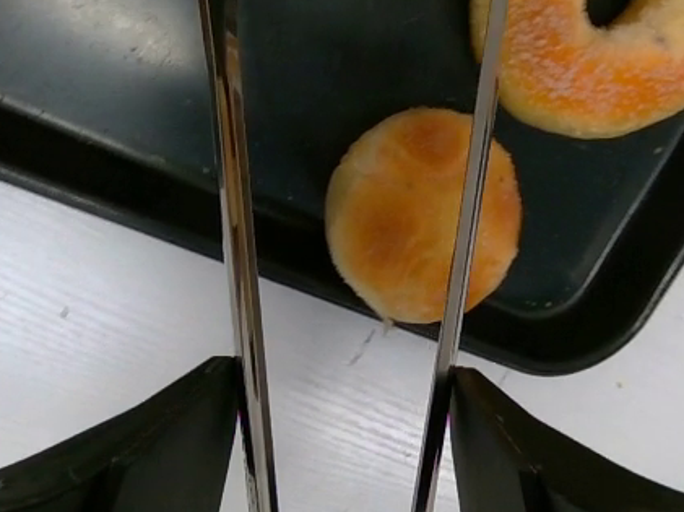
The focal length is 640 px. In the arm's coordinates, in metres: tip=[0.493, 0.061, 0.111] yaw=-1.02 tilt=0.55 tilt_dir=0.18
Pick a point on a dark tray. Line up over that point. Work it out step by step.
Dark tray: pixel (60, 85)
Where the gripper would land: (303, 278)
Gap right in the image ≈ -0.071 m
Gap up in the image ≈ 0.061 m
Image right, in the arm's axes = (cos(yaw), sin(yaw)) = (cos(-1.02), sin(-1.02)) = (0.523, -0.852)
Image up, in the arm's axes = (-sin(yaw), cos(yaw)) = (0.852, 0.523)
Move = gap right × image right + gap up × image up = -0.071 × (0.523, -0.852) + 0.061 × (0.852, 0.523) = (0.015, 0.092) m
Target = tip + move = (0.493, 0.061) + (0.015, 0.092) = (0.508, 0.153) m
Distance to move = √(0.015² + 0.092²) = 0.093 m
Lined up already (within 0.02 m)? 0.093 ≥ 0.02, so no
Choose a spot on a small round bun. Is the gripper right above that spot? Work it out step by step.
Small round bun: pixel (395, 184)
Where the gripper would land: (303, 278)
Gap right in the image ≈ 0.025 m
Gap up in the image ≈ 0.034 m
Image right, in the arm's axes = (cos(yaw), sin(yaw)) = (cos(-1.02), sin(-1.02)) = (0.523, -0.852)
Image up, in the arm's axes = (-sin(yaw), cos(yaw)) = (0.852, 0.523)
Move = gap right × image right + gap up × image up = 0.025 × (0.523, -0.852) + 0.034 × (0.852, 0.523) = (0.042, -0.004) m
Target = tip + move = (0.493, 0.061) + (0.042, -0.004) = (0.535, 0.057) m
Distance to move = √(0.042² + (-0.004)²) = 0.042 m
Lined up (within 0.02 m)? 0.042 ≥ 0.02, so no
